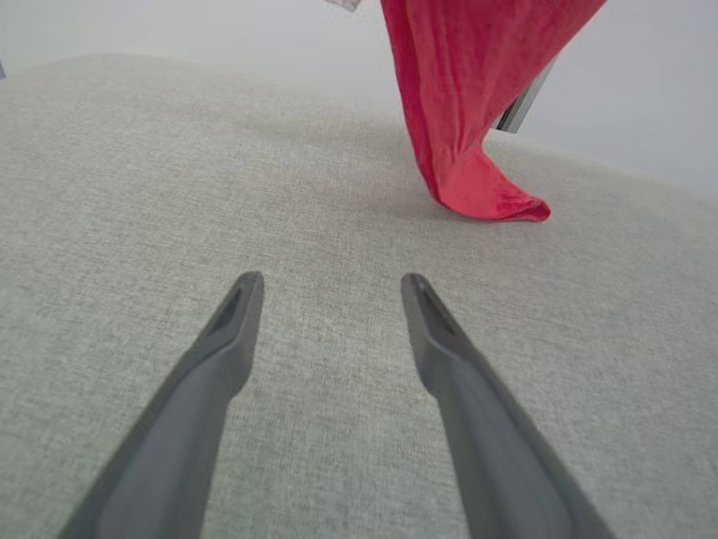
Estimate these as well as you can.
Measured in 3D, the distance from point x=194, y=358 to point x=34, y=186 is 19.0 cm.
From where the picture was taken, point x=450, y=154 is about 21.3 cm away.
Of point x=218, y=160 and point x=290, y=364, the more distant from the viewpoint is point x=218, y=160.
Relative to the camera, point x=34, y=186 sits at a depth of 18.5 cm.
Point x=194, y=358 is at a depth of 7.4 cm.
Looking at point x=182, y=323 and point x=373, y=58, the camera sits closer to point x=182, y=323.
